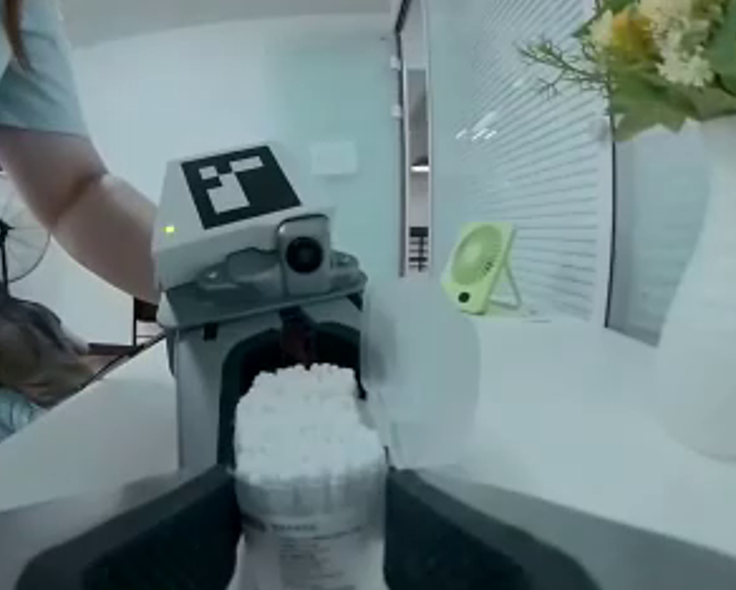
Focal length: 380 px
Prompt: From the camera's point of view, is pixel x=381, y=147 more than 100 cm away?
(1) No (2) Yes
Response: 2

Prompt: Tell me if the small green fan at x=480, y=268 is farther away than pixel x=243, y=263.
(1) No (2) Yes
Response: 2

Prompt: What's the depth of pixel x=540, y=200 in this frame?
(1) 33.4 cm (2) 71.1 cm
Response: 2

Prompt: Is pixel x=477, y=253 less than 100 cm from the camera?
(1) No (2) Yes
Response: 2

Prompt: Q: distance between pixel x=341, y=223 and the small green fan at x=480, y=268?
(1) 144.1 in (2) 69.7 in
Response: 2

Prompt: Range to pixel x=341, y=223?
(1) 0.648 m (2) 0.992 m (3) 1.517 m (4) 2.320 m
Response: 4

